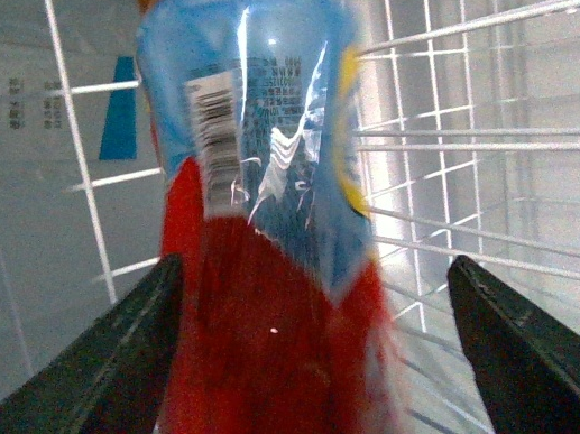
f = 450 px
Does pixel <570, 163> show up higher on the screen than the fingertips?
Yes.

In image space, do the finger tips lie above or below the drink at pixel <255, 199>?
The finger tips appear below the drink at pixel <255, 199> in the picture.

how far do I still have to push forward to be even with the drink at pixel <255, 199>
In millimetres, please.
About 6 millimetres along the axis.

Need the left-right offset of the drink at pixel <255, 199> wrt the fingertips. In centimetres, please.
I'd say 1.2 centimetres left.

